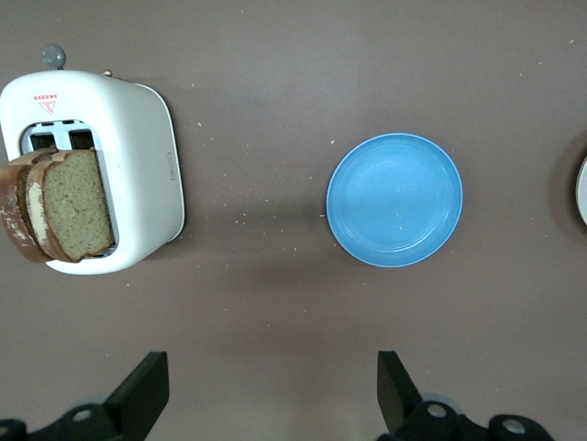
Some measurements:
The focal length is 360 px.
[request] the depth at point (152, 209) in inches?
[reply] 16.9
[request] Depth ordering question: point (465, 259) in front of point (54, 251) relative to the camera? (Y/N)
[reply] N
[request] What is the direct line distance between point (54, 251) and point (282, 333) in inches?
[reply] 14.6
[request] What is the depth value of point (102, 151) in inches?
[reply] 14.7
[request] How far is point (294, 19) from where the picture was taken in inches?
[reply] 19.0
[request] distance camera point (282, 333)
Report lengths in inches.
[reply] 23.7
